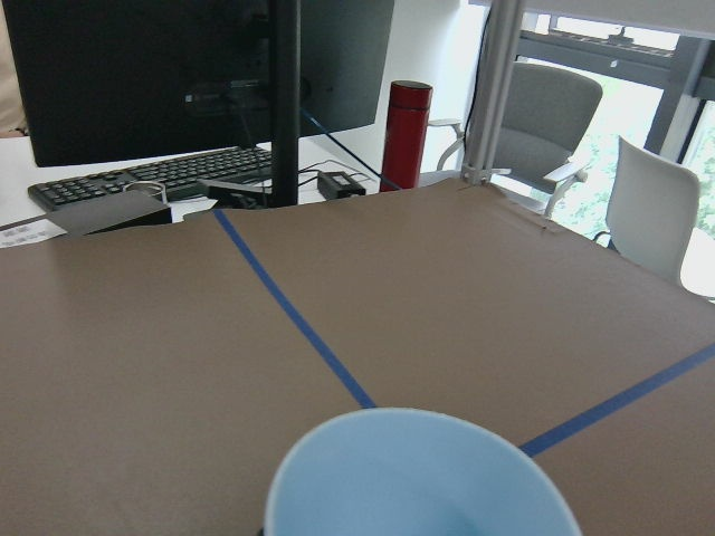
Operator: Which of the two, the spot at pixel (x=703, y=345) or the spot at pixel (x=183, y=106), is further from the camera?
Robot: The spot at pixel (x=183, y=106)
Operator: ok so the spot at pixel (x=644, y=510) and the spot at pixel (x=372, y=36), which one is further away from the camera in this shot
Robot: The spot at pixel (x=372, y=36)
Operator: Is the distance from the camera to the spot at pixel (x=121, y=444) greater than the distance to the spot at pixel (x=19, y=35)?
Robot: Nope
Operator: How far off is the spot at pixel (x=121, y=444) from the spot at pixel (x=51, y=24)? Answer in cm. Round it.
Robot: 45 cm
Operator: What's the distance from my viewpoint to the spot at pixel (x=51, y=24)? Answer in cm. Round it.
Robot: 52 cm
